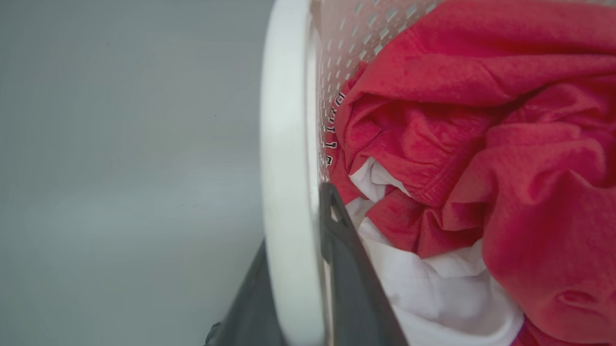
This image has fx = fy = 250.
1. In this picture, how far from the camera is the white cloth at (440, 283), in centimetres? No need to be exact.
The white cloth at (440, 283) has a depth from the camera of 15 cm.
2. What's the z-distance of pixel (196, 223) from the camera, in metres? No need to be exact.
Looking through the camera, pixel (196, 223) is about 0.34 m away.
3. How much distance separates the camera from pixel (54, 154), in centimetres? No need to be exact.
Pixel (54, 154) has a depth from the camera of 33 cm.
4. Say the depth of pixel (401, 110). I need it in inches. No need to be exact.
From the viewpoint of this photo, pixel (401, 110) is 7 in away.
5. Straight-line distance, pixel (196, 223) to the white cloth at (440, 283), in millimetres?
The direct distance between pixel (196, 223) and the white cloth at (440, 283) works out to 307 mm.
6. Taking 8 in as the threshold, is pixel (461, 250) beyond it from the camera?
no
